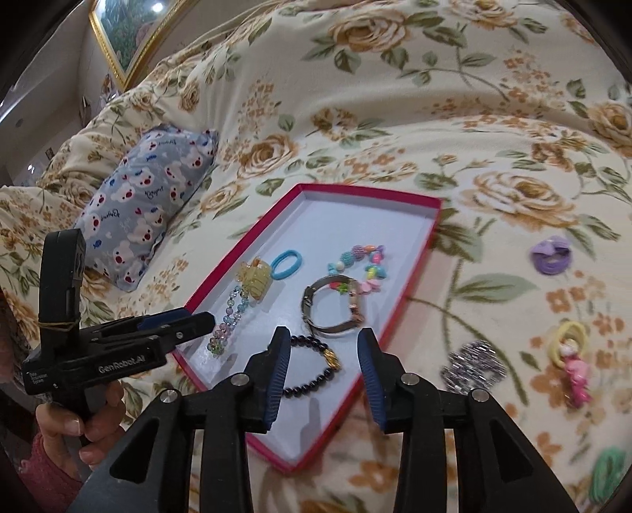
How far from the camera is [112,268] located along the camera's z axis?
457 millimetres

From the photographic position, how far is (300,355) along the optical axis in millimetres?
203

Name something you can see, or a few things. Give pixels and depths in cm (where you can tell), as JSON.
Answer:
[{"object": "purple hair tie", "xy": [551, 254]}, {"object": "metal watch", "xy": [311, 308], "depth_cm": 23.3}, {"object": "dark bead bracelet", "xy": [321, 379]}, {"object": "shallow red-rimmed box", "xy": [355, 220], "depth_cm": 29.4}, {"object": "pastel beaded strand", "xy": [224, 327]}]

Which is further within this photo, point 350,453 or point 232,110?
point 232,110

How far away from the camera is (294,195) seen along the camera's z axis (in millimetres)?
350

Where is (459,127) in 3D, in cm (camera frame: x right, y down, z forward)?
(25.7, -26.6, 34.0)

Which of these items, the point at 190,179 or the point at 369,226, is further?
the point at 190,179

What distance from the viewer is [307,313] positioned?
0.23 metres

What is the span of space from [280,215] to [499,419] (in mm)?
336

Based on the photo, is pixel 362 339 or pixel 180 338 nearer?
pixel 362 339

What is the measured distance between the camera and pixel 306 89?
0.43 m

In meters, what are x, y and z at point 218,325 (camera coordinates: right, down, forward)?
(-0.117, 0.063, 0.257)

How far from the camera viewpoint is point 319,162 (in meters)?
0.46

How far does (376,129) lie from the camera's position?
0.44 m

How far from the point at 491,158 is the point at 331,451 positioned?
0.41 meters

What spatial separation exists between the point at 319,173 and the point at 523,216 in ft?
1.15

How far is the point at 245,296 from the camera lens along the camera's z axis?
25.8 cm

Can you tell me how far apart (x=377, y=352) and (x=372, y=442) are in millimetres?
87
